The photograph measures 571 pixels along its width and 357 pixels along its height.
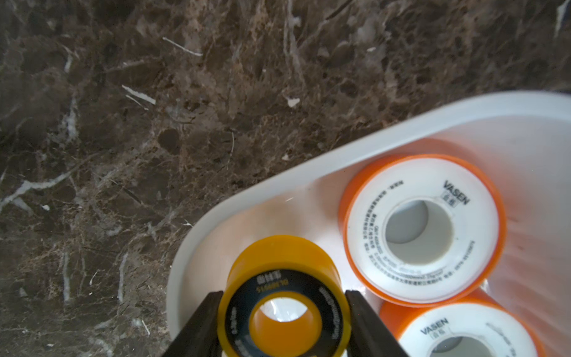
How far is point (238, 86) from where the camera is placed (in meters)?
0.131

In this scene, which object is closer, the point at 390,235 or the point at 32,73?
the point at 390,235

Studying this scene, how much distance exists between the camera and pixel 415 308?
0.363ft

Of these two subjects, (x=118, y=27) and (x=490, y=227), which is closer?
(x=490, y=227)

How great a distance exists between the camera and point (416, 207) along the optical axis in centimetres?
11.3

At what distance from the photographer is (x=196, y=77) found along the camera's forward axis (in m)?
0.134

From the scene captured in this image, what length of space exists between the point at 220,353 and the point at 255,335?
1.8 cm

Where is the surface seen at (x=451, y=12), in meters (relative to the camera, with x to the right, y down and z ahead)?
(0.086, -0.081, 0.112)

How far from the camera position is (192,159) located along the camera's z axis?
0.142 meters

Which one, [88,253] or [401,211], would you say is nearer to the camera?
[401,211]

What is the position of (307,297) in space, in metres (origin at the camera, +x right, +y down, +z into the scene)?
(0.008, 0.042, 0.080)

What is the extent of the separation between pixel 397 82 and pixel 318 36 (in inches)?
1.99

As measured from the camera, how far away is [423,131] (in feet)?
0.200

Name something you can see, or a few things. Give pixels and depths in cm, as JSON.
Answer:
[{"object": "yellow spool", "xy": [279, 267], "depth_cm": 7.7}]

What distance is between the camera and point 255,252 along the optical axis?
0.282ft

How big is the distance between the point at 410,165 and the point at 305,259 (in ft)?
0.208

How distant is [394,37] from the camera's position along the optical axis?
11.7 centimetres

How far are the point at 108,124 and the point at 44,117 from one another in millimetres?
54
